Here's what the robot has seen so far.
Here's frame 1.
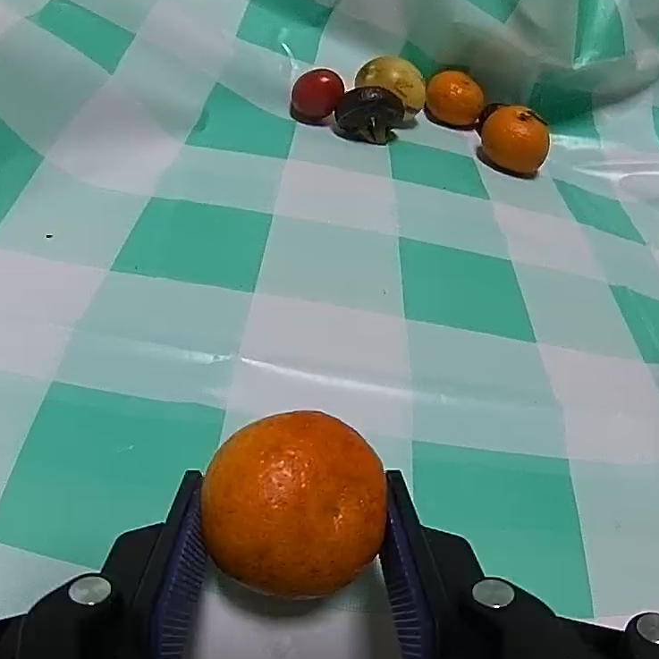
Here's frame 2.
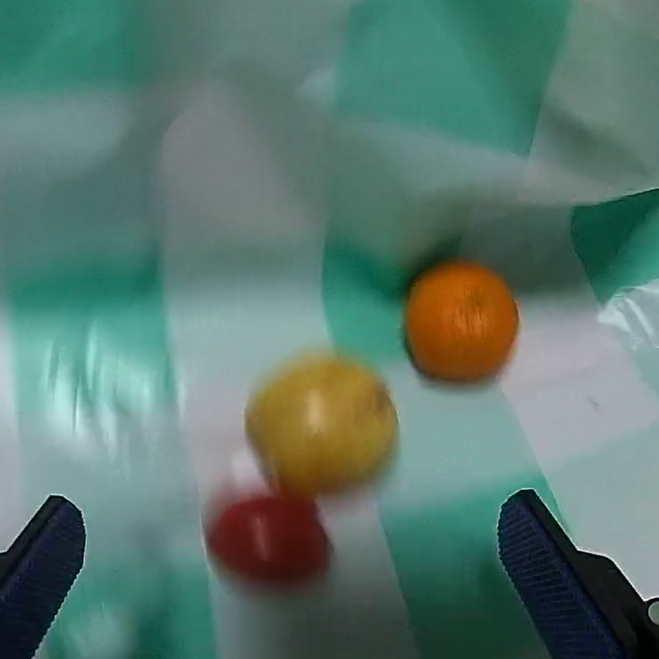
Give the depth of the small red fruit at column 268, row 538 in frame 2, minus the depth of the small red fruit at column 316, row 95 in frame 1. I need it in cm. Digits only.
-16.8
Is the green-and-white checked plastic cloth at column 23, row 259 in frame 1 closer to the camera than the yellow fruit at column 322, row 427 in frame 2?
nope
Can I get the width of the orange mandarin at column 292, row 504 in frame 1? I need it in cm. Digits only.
3.7
